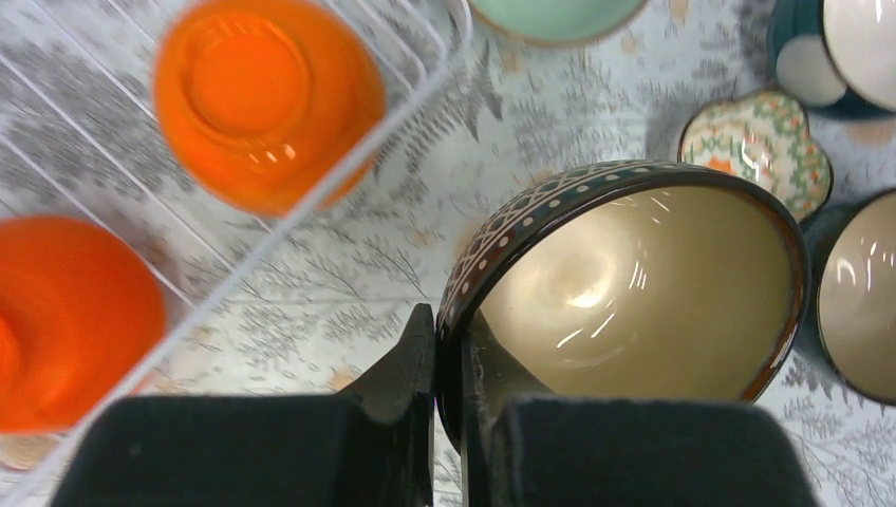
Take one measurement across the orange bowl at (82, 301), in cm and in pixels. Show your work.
True span ≈ 9.6 cm
Opposite edges: (82, 222), (82, 415)
Span in pixels = 415 - 222 = 193 px
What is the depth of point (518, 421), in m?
0.033
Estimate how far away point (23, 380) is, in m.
0.194
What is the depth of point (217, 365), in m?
0.275
